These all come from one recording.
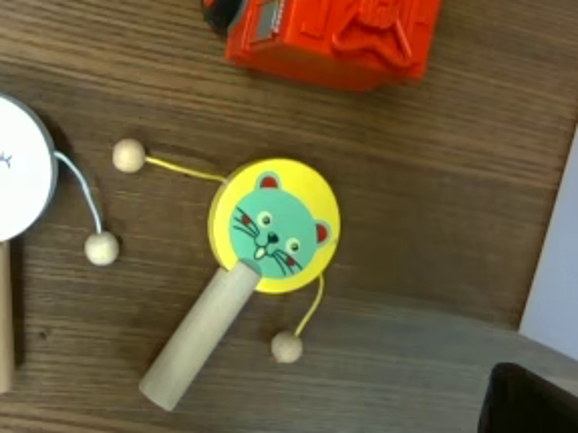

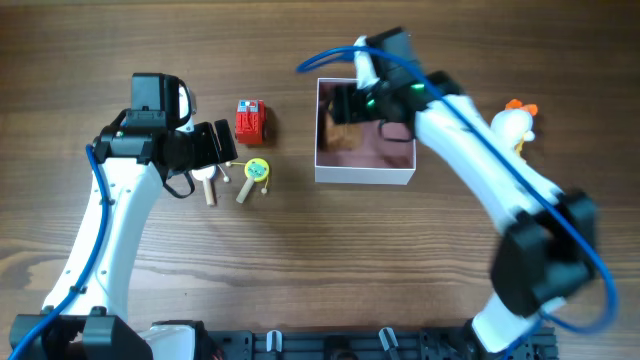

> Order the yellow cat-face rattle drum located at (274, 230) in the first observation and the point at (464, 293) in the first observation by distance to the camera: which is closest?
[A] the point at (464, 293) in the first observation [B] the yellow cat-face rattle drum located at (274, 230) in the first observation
B
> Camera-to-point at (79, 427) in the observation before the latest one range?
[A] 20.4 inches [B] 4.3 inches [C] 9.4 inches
C
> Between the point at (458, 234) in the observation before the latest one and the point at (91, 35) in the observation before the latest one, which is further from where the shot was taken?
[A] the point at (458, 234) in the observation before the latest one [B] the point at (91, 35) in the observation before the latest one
A
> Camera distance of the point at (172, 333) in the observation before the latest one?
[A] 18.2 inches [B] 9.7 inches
B
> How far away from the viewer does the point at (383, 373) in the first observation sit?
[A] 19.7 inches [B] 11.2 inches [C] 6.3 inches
B
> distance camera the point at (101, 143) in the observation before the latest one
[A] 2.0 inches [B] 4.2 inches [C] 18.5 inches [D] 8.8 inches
D
